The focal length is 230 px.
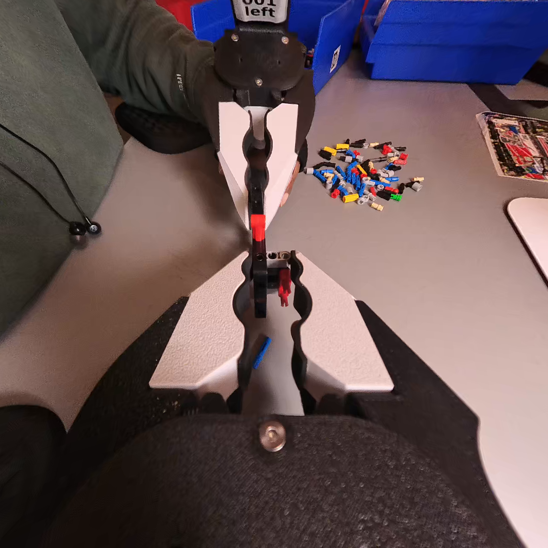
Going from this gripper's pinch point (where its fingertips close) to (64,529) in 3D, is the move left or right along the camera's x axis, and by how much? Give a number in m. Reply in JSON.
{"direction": "left", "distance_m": 0.035}

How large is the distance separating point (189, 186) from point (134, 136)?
0.152 meters

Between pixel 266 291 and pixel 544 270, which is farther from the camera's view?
pixel 544 270

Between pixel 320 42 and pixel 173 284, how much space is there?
0.382 m

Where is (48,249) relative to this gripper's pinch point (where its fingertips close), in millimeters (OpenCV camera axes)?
(-202, -7, 54)

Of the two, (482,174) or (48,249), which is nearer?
(48,249)

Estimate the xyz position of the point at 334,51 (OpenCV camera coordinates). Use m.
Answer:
(0.105, -0.386, 0.399)

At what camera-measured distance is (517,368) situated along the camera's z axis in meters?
0.164

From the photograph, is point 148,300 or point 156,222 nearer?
point 148,300

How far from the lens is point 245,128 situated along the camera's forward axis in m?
0.183

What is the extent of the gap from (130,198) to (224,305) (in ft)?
0.830

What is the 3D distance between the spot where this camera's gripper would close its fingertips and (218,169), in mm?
195

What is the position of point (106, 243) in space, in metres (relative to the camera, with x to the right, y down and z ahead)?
(-0.169, -0.031, 0.232)

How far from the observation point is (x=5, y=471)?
122mm

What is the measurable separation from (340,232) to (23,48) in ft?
1.059

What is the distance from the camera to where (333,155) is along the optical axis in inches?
12.11

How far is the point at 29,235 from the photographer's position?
192 millimetres

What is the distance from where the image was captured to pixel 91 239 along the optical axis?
23.5 centimetres

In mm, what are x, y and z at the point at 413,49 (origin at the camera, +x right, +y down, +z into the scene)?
(242, -389, 399)

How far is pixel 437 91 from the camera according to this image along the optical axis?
0.416m

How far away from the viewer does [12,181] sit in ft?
0.603

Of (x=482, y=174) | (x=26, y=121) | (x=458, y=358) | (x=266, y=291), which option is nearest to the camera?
(x=266, y=291)

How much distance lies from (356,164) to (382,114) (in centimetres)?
16.1

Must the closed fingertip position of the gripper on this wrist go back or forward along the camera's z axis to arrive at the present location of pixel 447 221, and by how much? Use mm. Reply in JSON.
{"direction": "forward", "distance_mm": 90}

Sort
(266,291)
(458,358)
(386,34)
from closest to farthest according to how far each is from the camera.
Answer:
1. (266,291)
2. (458,358)
3. (386,34)

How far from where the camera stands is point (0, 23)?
0.600 feet

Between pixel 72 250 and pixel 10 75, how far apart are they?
0.476ft
